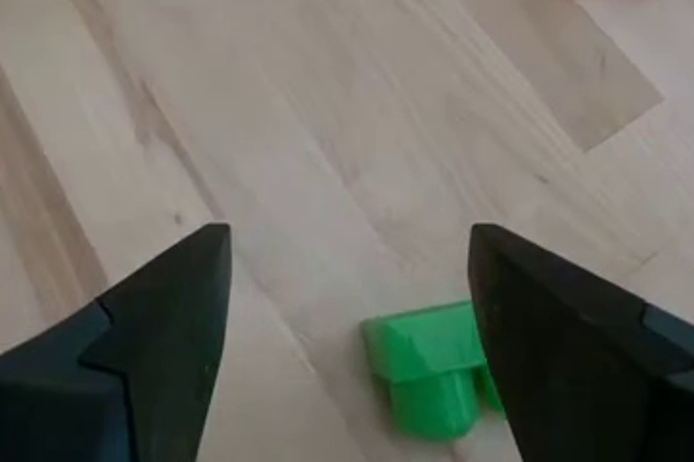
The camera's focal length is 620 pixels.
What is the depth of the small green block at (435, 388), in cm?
18.8
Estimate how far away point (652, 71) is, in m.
0.269
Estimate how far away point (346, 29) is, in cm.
27.0
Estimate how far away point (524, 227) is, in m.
0.240
